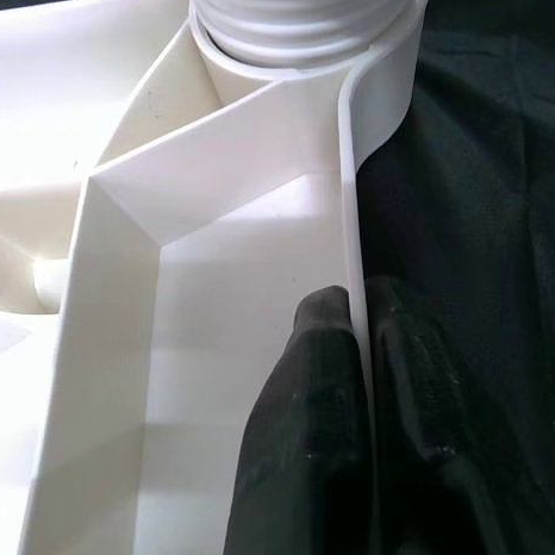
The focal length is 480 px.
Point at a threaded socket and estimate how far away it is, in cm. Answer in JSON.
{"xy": [300, 19], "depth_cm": 9.6}
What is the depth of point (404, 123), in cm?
12.7
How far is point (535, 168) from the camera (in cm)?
11.8
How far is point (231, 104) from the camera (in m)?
0.120
